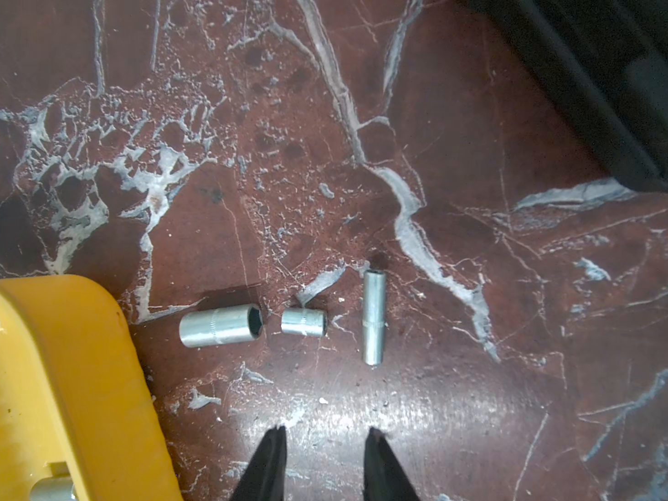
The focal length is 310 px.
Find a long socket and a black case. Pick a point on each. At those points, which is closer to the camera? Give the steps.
Long socket: pixel (375, 278), depth ≈ 16.1 cm
Black case: pixel (652, 71), depth ≈ 8.9 cm
Depths: 8.9 < 16.1
Closer: black case
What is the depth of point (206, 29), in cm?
17.4
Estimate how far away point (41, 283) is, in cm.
17.5
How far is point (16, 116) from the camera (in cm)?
21.3
